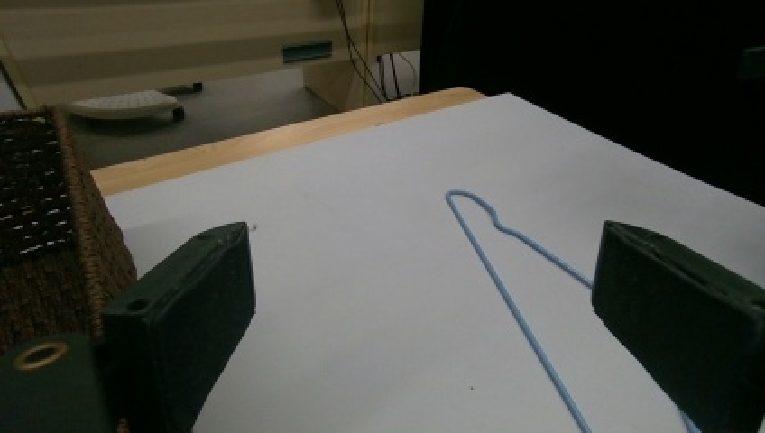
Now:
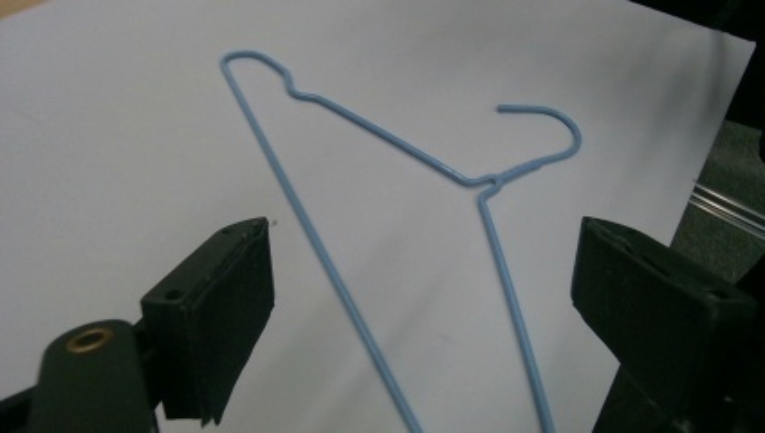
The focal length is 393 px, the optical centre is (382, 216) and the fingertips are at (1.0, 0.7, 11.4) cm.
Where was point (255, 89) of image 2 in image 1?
[471, 218]
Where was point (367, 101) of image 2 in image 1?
[552, 242]
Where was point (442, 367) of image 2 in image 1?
out of view
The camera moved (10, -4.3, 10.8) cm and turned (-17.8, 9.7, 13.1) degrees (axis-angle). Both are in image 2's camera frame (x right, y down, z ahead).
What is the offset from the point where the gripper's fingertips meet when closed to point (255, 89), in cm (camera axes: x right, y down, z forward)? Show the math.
In image 1: (471, 218)
Lens distortion: small
Without the rotation = (471, 218) rotated by (17.8, -9.7, -13.1) degrees = (390, 81)
Parallax in x = 390 - 255 = 135 px
Pixels from centre = 390 - 382 = 8 px
Depth = (focal length * move right - pixels from centre * move ahead) / parallax = (393 * 10 - 8 * 10.8) / 135 = (3930 - 86.4) / 135 = 3843.6 / 135 = 28.5 cm
Right of the camera ~ -9.3 cm
Down from the camera ~ -9.3 cm
From the fingertips = (right, down, depth) - fingertips = (-9.3, -9.3, 28.5) - (1.0, 0.7, 11.4) = (-10.3, -10.0, 17.1) cm
Between the fingers? no
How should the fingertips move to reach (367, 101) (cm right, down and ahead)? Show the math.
In image 1: (552, 242)
Lens distortion: small
Without the rotation = (552, 242) rotated by (17.8, -9.7, -13.1) degrees = (471, 89)
Parallax in x = 471 - 367 = 104 px
Pixels from centre = 471 - 382 = 89 px
Depth = (focal length * move right - pixels from centre * move ahead) / parallax = (393 * 10 - 89 * 10.8) / 104 = (3930 - 961.2) / 104 = 2968.8 / 104 = 28.5 cm
Right of the camera = (x - centre x) * depth / focal length = (367 - 382) * 28.5 / 393 = -1.1 cm
Down from the camera = (y - centre y) * depth / focal length = (101 - 216) * 28.5 / 393 = -8.3 cm
From the fingertips = (right, down, depth) - fingertips = (-1.1, -8.3, 28.5) - (1.0, 0.7, 11.4) = (-2.1, -9.0, 17.1) cm
Between the fingers? no
